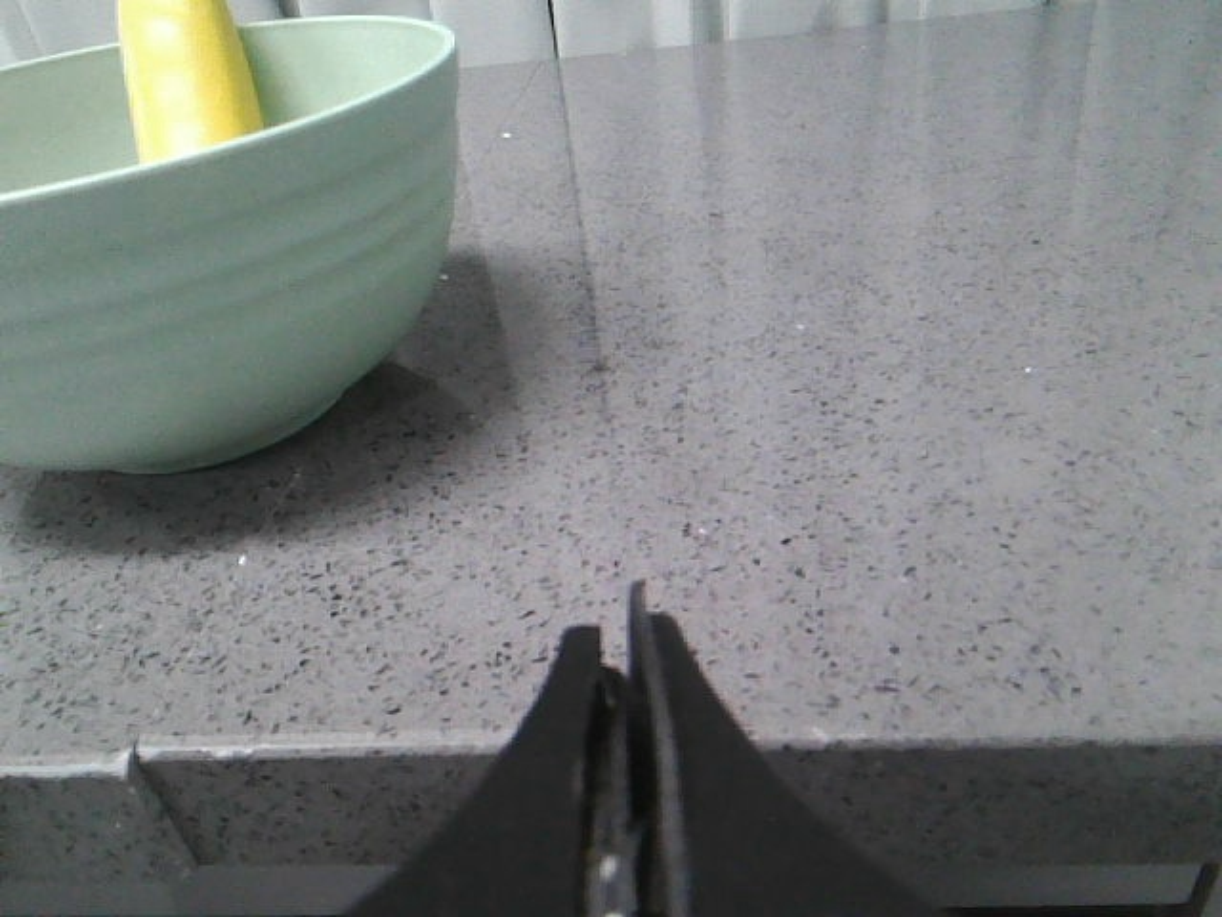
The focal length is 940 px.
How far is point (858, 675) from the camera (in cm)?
18.9
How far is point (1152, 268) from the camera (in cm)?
31.9
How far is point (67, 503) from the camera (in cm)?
27.2
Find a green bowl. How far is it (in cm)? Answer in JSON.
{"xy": [212, 268], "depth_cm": 20.7}
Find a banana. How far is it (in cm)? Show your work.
Pixel: (184, 81)
Opposite edges: (127, 84), (248, 59)
Size in pixels = √((248 − 127)² + (84 − 59)²) = 124 px
Actual size ≈ 4.0 cm
Distance from the camera = focal length × actual size / size in pixels = 940 × 4.0 / 124 = 30.3 cm
